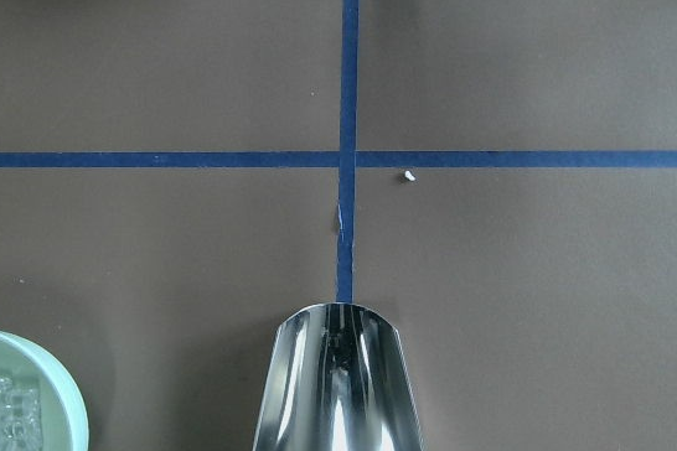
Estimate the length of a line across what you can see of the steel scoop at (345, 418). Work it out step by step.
Real size ≈ 9.0 cm
Edges: (259, 418), (417, 418)
Apparent size = 417 − 259 = 158 px
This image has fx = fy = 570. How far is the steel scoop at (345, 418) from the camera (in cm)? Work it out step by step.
Distance from the camera = focal length × real size ÷ apparent size = 570 × 9.0 ÷ 158 = 32.5 cm
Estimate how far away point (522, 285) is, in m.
0.34
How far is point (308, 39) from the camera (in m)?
0.36
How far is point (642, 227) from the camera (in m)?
0.34
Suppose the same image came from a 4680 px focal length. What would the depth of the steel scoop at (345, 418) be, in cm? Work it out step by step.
Distance from the camera = focal length × real size ÷ apparent size = 4680 × 9.0 ÷ 158 = 266.6 cm
